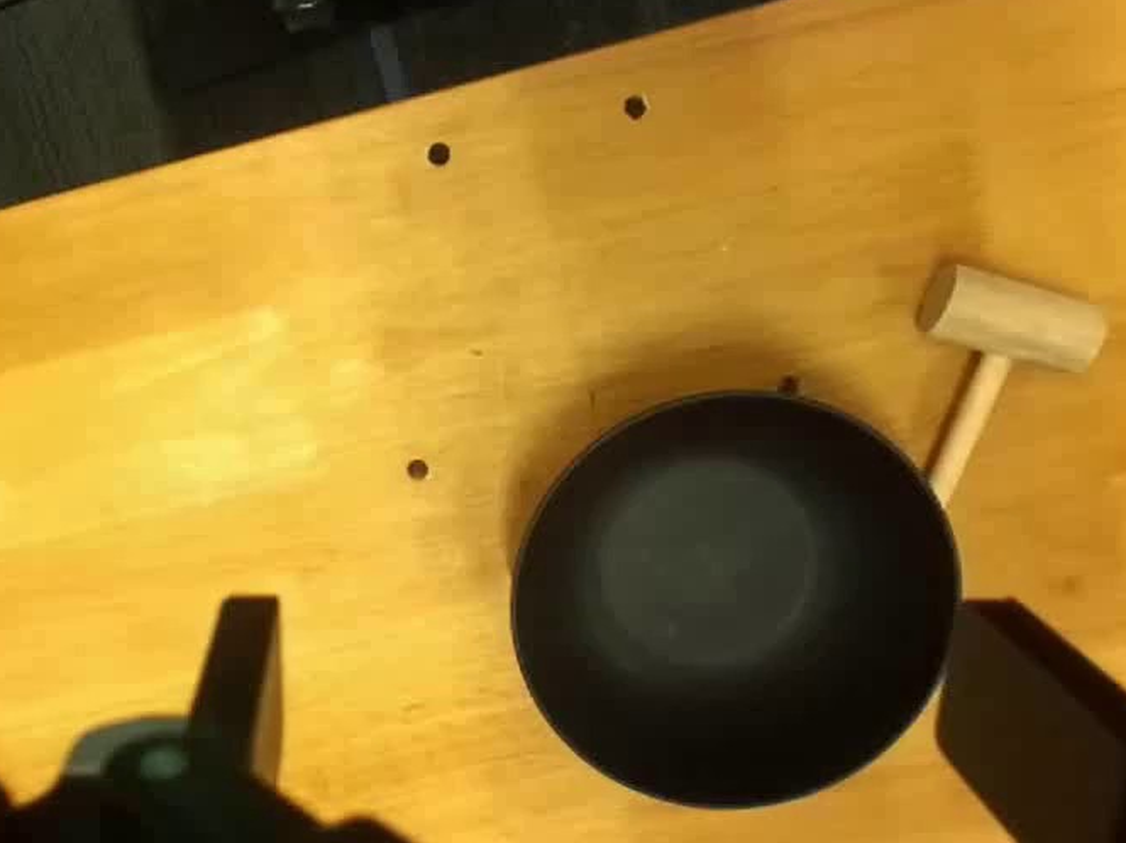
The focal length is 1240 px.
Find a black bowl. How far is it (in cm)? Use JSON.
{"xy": [734, 573], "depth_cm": 54.5}
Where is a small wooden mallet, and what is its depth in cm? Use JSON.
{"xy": [998, 315], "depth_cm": 48.3}
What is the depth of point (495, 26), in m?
1.239
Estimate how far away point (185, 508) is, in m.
0.565
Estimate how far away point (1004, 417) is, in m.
0.522
